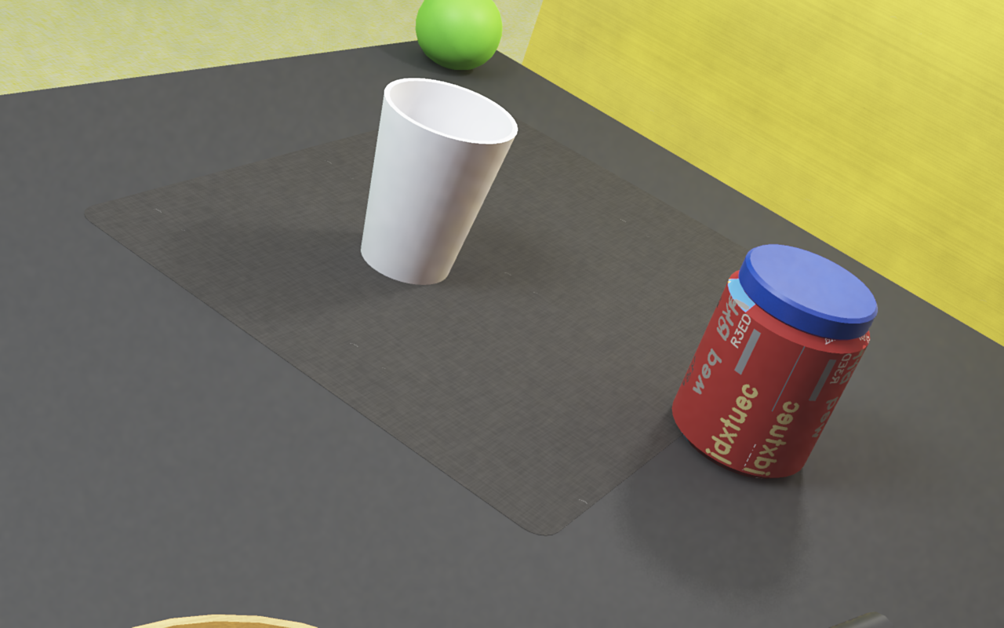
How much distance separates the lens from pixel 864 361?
974mm

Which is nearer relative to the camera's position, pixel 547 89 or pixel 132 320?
pixel 132 320

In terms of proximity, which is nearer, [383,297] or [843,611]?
[843,611]

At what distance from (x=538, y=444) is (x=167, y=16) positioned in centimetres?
221.0

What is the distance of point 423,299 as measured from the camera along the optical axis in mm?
857

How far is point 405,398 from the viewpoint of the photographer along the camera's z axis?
75.9 centimetres

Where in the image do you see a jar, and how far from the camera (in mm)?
(774,361), 754 mm

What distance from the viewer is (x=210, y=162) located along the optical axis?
92.6 centimetres

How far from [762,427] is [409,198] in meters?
0.25

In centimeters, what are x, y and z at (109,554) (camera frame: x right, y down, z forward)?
(-17.2, 10.5, 59.0)

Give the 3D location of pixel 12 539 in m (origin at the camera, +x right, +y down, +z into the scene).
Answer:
(-0.211, 0.097, 0.580)

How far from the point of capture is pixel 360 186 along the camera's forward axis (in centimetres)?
96.4

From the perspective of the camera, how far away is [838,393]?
0.78 metres

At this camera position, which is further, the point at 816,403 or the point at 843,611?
the point at 816,403

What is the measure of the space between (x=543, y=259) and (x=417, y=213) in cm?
14.6

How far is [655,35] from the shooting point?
1341 mm

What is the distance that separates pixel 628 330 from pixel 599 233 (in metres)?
0.14

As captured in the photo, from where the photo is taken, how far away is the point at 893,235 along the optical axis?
4.077 ft
